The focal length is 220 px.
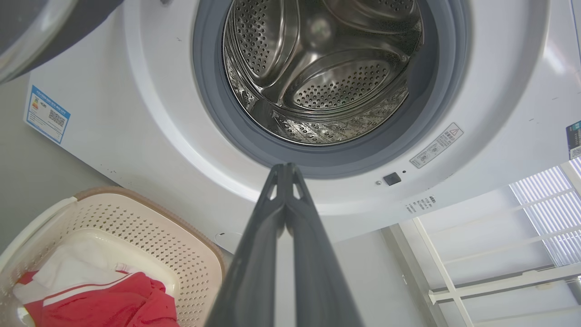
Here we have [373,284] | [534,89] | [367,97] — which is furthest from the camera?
[373,284]

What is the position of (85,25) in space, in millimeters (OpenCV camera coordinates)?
(-201, -132, 211)

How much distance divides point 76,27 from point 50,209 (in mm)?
234

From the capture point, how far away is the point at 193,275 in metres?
0.470

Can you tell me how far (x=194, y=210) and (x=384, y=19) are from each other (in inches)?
25.46

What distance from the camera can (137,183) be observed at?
465mm

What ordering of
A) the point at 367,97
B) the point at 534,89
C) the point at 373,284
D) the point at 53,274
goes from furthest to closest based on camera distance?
the point at 373,284 → the point at 367,97 → the point at 53,274 → the point at 534,89

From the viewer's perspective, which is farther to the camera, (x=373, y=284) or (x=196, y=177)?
(x=373, y=284)

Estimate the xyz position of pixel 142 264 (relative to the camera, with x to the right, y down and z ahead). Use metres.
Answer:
(-0.305, 0.221, 0.462)

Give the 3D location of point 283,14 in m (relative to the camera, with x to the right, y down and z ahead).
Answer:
(-0.015, -0.383, 0.590)

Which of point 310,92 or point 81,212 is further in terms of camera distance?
point 310,92

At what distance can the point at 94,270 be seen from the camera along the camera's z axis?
0.377 m

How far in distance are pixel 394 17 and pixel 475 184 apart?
43.8cm

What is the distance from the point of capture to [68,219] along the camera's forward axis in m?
0.351

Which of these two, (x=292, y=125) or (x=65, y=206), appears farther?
(x=292, y=125)

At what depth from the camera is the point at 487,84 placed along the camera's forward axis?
0.266m

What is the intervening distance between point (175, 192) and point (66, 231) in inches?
7.42

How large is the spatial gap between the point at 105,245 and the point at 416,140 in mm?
597

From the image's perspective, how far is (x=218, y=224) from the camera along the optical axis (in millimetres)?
517

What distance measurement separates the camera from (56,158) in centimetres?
43.6

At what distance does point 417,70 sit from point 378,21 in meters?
0.328

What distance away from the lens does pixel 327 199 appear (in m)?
0.437

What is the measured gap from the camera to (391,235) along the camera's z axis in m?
1.618
